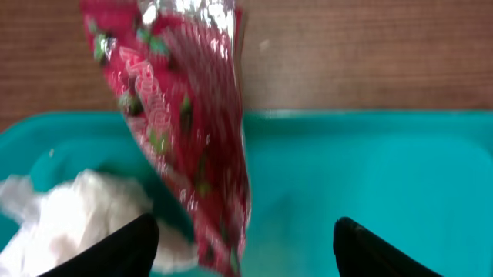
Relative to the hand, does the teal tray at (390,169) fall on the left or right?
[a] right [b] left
[a]
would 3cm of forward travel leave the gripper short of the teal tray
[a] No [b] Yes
[b]
